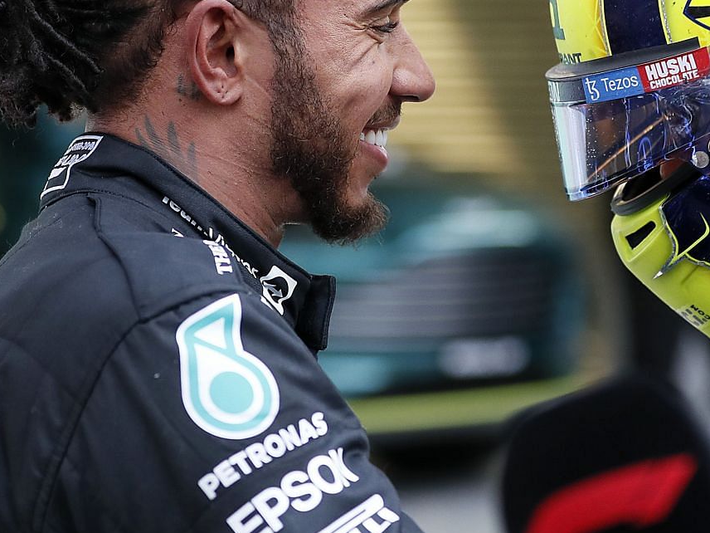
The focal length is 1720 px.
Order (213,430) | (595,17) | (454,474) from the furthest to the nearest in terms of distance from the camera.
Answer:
1. (454,474)
2. (595,17)
3. (213,430)

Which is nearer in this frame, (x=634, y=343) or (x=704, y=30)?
(x=704, y=30)

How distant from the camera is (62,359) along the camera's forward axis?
1.62 m

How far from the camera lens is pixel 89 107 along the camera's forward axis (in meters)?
1.96

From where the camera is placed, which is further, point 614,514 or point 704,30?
point 704,30

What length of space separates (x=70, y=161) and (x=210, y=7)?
227mm

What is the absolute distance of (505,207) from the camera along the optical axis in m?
7.84

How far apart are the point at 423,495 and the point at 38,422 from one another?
20.8ft

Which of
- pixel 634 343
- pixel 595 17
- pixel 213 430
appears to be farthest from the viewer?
pixel 634 343

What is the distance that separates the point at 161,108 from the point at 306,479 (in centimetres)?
54

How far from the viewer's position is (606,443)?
41.9 inches

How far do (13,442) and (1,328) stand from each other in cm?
13

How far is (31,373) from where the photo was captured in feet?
5.37

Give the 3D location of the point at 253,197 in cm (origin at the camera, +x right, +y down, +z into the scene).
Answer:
(-11, -8, 194)

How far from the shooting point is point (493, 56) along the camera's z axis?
979 cm

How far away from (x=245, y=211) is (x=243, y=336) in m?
0.35

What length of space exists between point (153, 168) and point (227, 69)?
0.15 m

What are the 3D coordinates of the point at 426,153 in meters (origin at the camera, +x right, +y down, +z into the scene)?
(0.35, -0.55, 8.42)

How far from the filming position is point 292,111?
6.30ft

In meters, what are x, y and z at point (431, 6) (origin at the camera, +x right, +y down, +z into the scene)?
(0.44, -1.49, 9.84)

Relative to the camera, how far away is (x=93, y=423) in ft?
5.18

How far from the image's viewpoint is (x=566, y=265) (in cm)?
774
